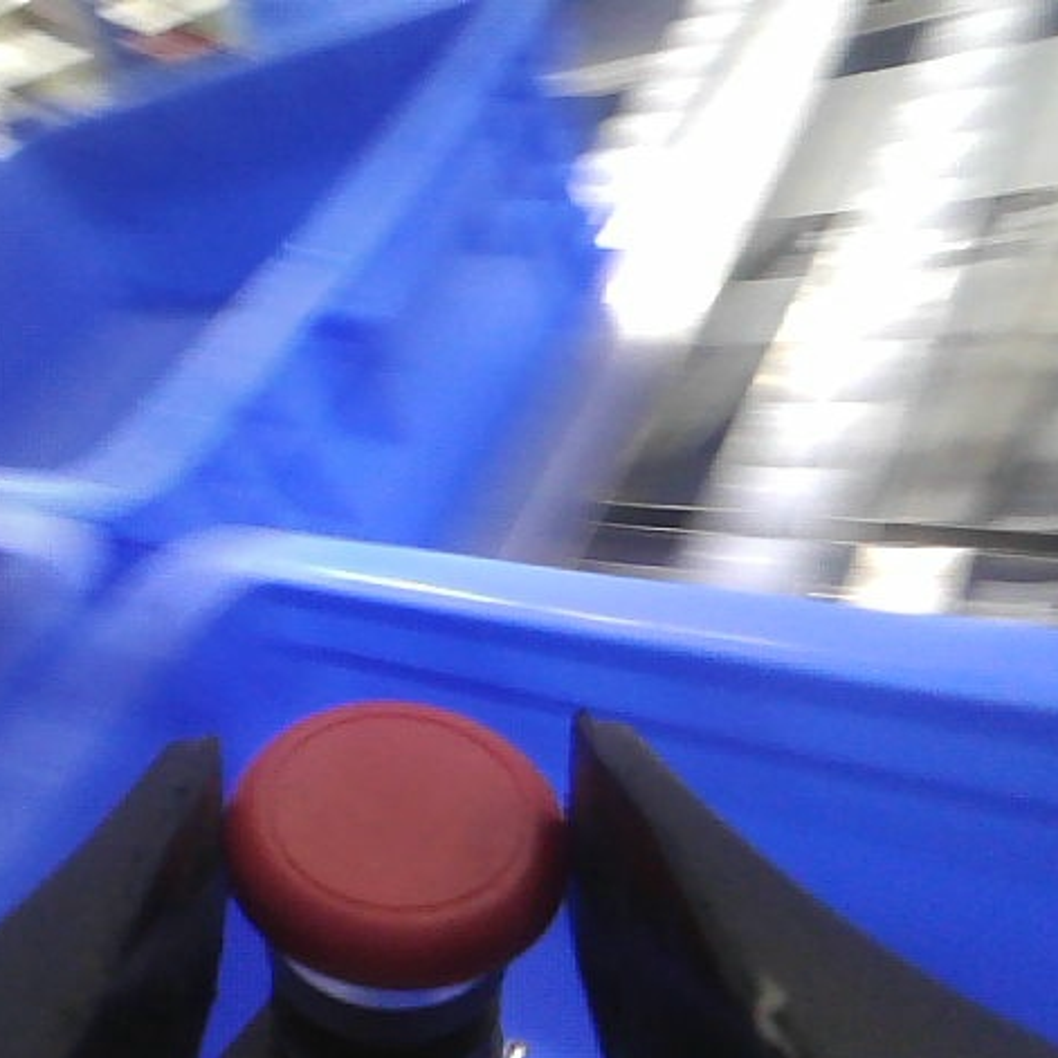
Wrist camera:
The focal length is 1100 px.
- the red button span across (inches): 1.2
